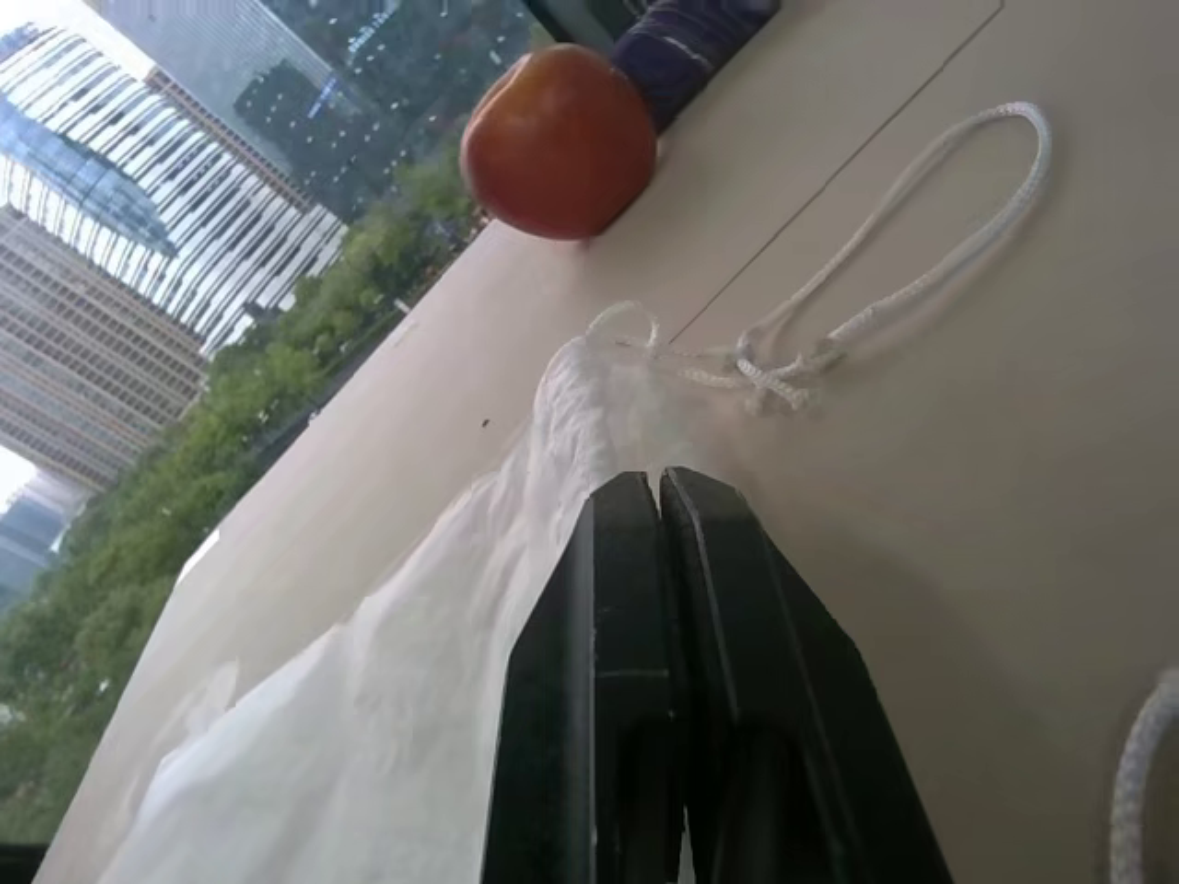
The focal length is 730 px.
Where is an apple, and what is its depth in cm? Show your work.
Location: (559, 139)
Opposite edges: (495, 214), (624, 78)
Size in pixels = sqrt((624 - 495)^2 + (214 - 78)^2) = 187 px
Actual size ≈ 8.2 cm
Distance = focal length * actual size / size in pixels = 730 * 8.2 / 187 = 32.0 cm
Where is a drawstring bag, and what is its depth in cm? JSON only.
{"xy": [345, 772], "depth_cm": 17.7}
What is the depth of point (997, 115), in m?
0.168
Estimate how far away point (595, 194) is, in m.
0.323
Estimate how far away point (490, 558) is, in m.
0.179
